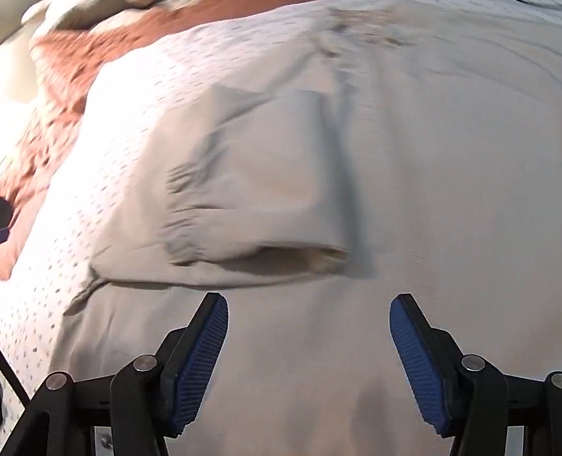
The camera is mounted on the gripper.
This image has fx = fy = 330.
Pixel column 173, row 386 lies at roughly seven centimetres from the camera.
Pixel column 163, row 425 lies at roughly six centimetres from the camera.
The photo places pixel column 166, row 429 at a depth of six centimetres.
